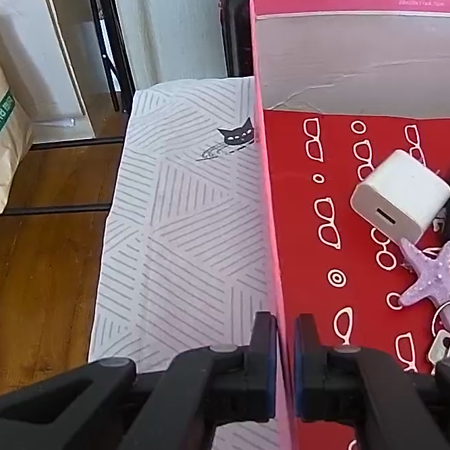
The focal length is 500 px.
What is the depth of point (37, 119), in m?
1.217
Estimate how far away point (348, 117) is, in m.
0.319
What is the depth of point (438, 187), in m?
0.270
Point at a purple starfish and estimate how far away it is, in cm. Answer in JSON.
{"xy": [436, 283], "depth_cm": 25.0}
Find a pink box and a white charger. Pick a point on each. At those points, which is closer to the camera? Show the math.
Pink box: pixel (413, 54), depth ~ 30.3 cm
White charger: pixel (402, 195), depth ~ 26.1 cm
Depths: 26.1 < 30.3
Answer: white charger
